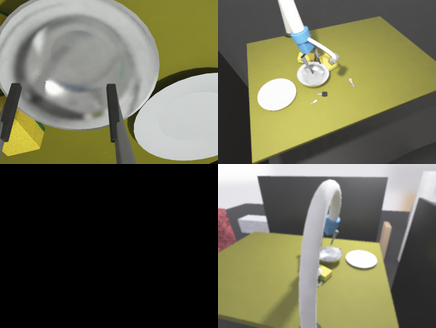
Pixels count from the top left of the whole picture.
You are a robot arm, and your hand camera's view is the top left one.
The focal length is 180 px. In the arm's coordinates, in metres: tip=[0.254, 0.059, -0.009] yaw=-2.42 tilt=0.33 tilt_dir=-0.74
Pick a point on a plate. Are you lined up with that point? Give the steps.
Plate: pixel (182, 120)
Going straight down, the gripper lands at: (73, 39)
Offset right in the image: about 0.161 m
Offset up in the image: about -0.127 m
Image right, in the arm's axes = (cos(yaw), sin(yaw)) = (cos(-2.42), sin(-2.42)) = (-0.751, -0.661)
Image up, in the arm's axes = (-sin(yaw), cos(yaw)) = (0.661, -0.751)
Move = offset right * image right + offset up * image up = 0.161 * (-0.751, -0.661) + (-0.127) * (0.661, -0.751) = (-0.205, -0.011) m
Goal = tip + move = (0.254, 0.059) + (-0.205, -0.011) = (0.049, 0.048) m
Distance to move = sqrt((-0.205)^2 + (-0.011)^2) = 0.205 m
Lined up (within 0.02 m)? 0.205 >= 0.02, so no
